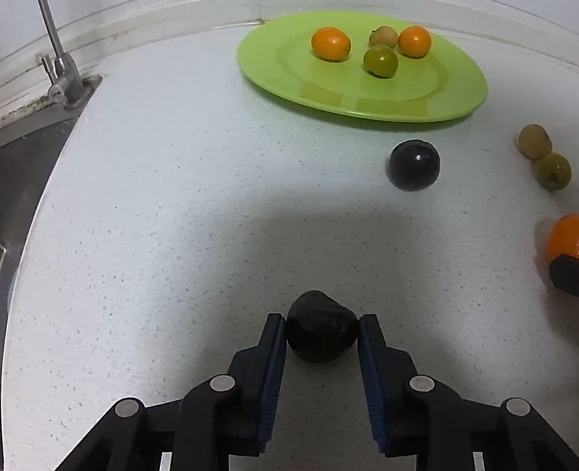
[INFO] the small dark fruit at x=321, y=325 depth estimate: 10.9 cm
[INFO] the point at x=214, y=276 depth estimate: 14.9 cm
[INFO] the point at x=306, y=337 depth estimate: 11.0 cm
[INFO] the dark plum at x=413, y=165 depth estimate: 16.0 cm
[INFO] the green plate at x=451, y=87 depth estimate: 22.3 cm
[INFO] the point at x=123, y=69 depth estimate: 28.6 cm
